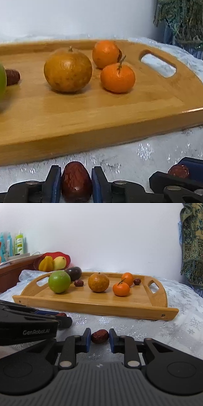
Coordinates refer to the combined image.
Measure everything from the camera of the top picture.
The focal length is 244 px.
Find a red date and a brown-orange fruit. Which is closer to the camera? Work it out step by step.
Red date: at (76, 182), depth ~ 13.2 cm
Brown-orange fruit: at (68, 70), depth ~ 25.2 cm
Depths: 13.2 < 25.2
Closer to the camera: red date
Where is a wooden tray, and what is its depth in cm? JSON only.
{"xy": [46, 131], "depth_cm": 18.1}
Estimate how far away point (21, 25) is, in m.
0.655
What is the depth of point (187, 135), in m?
0.234
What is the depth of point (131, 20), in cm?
77.2
